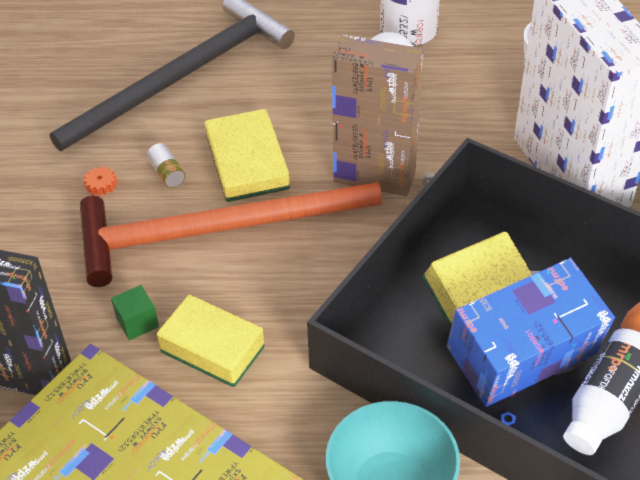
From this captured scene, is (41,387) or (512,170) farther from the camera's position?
(512,170)

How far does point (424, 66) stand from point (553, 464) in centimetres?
60.9

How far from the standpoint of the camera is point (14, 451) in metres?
0.980

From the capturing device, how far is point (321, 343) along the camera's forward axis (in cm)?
105.6

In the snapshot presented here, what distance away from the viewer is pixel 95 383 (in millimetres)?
1026

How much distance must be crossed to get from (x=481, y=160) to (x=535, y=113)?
8.8 centimetres

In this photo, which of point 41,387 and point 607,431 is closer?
point 607,431

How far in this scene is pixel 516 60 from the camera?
1.406m

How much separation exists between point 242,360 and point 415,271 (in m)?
0.217

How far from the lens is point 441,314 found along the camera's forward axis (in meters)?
1.139

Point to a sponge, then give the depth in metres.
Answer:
(211, 340), 1.087 metres

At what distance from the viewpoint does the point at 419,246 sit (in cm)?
120.0

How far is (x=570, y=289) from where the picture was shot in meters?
1.027

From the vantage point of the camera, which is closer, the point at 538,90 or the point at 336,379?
the point at 336,379

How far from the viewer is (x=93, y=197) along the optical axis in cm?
122.6

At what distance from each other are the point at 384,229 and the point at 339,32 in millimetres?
347

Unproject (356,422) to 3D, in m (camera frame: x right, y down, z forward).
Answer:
(0.033, 0.166, 1.017)

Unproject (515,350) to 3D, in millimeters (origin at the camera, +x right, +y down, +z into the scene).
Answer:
(173, 98, 992)
